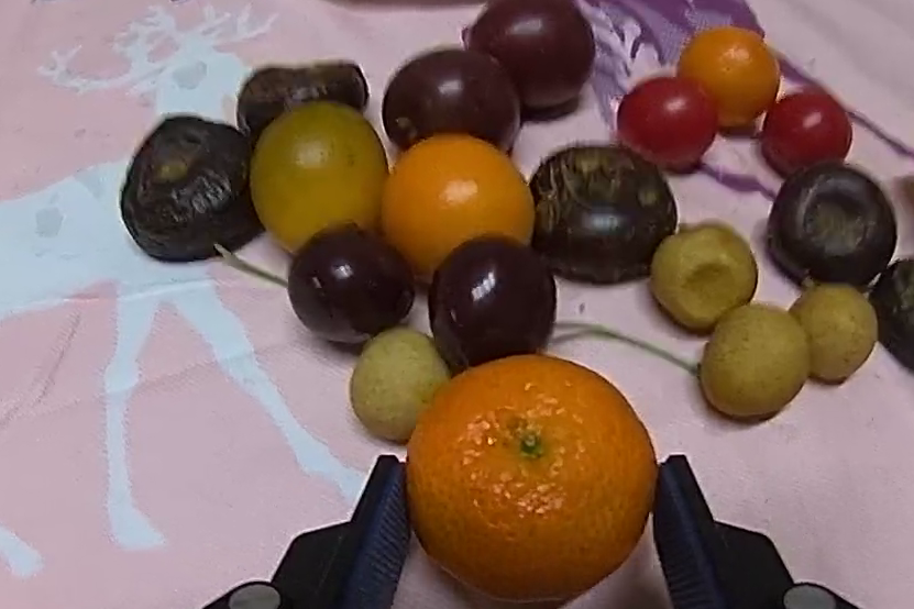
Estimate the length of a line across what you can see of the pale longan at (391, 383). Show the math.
True size ~ 2.4 cm
Opposite edges: (361, 426), (428, 334)
Apparent size = sqrt((428 - 361)**2 + (426 - 334)**2) = 114 px
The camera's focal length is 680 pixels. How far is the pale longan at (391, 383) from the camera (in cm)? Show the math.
Distance = focal length * true size / apparent size = 680 * 2.4 / 114 = 14.3 cm
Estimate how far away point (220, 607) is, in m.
0.072
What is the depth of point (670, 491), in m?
0.106
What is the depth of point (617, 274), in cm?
17.3
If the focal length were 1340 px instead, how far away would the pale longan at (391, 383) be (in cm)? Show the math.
Distance = focal length * true size / apparent size = 1340 * 2.4 / 114 = 28.2 cm
